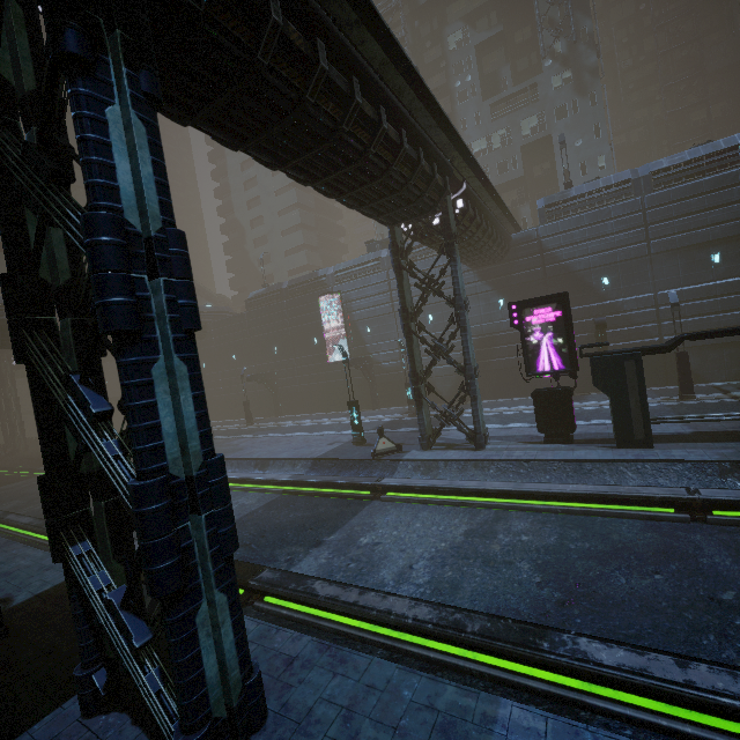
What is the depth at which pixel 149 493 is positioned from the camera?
4117 millimetres

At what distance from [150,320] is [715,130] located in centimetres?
7278

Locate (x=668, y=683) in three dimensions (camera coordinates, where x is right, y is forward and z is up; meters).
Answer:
(4.09, 5.06, -4.29)

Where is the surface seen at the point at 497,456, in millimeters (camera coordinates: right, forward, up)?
(5126, 14844, -3456)

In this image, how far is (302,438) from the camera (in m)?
25.1

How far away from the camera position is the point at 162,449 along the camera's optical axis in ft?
14.2

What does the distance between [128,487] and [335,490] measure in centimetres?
1288

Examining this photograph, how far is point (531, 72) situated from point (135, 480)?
54.6 m

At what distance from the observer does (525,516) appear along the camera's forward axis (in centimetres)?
1184

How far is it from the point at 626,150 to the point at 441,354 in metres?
58.0

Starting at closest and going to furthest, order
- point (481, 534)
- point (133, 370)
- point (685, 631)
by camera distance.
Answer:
1. point (133, 370)
2. point (685, 631)
3. point (481, 534)

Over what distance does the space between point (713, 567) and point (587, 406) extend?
14136 millimetres

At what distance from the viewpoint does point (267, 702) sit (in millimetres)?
5340

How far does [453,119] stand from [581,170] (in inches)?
595

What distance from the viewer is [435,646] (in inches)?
274

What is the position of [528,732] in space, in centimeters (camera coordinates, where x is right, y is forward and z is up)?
(188, 438, -429)

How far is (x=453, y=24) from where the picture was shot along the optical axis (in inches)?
1596

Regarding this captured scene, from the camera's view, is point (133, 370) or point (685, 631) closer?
point (133, 370)

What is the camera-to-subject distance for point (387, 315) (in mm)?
32625

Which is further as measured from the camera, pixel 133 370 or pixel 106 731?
pixel 106 731

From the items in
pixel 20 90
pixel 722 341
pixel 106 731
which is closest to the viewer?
pixel 106 731

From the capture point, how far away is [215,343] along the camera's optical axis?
44250 mm
